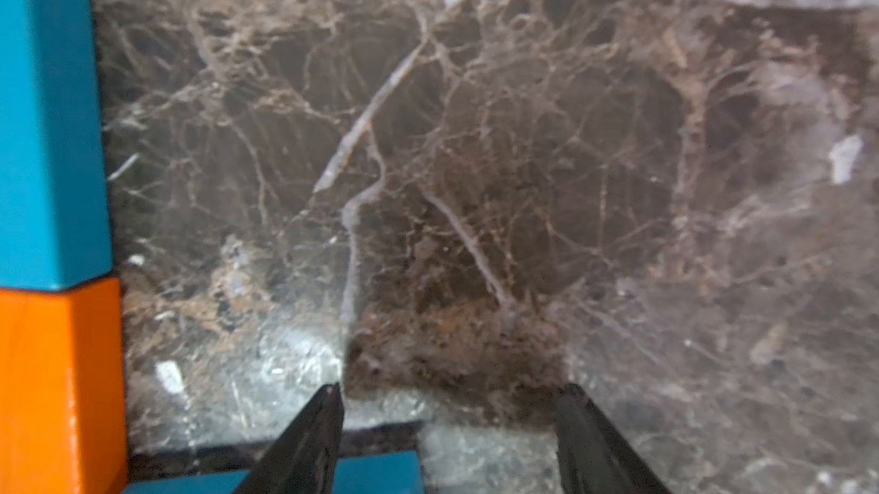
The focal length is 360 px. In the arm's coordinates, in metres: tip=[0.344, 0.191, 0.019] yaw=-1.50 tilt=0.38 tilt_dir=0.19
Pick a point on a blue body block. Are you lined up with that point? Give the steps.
Blue body block: pixel (24, 195)
Where the gripper would land: (449, 391)
Gap right in the picture ≈ -0.098 m
Gap up in the picture ≈ 0.052 m
Picture right, in the arm's axes = (cos(yaw), sin(yaw)) = (cos(-1.50), sin(-1.50)) = (0.071, -0.997)
Picture up, in the arm's axes = (-sin(yaw), cos(yaw)) = (0.997, 0.071)
Move = gap right × picture right + gap up × picture up = -0.098 × (0.071, -0.997) + 0.052 × (0.997, 0.071) = (0.045, 0.101) m
Target = tip + move = (0.344, 0.191) + (0.045, 0.101) = (0.389, 0.292) m
Length of the move = √(0.045² + 0.101²) = 0.111 m
Lined up (within 0.02 m)? 0.111 ≥ 0.02, so no
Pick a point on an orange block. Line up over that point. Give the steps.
Orange block: pixel (42, 341)
Where the gripper would land: (449, 391)
Gap right in the picture ≈ -0.100 m
Gap up in the picture ≈ 0.018 m
Picture right, in the arm's axes = (cos(yaw), sin(yaw)) = (cos(-1.50), sin(-1.50)) = (0.071, -0.997)
Picture up, in the arm's axes = (-sin(yaw), cos(yaw)) = (0.997, 0.071)
Move = gap right × picture right + gap up × picture up = -0.100 × (0.071, -0.997) + 0.018 × (0.997, 0.071) = (0.011, 0.101) m
Target = tip + move = (0.344, 0.191) + (0.011, 0.101) = (0.355, 0.292) m
Length of the move = √(0.011² + 0.101²) = 0.102 m
Lined up before moving (within 0.02 m)? 0.102 ≥ 0.02, so no
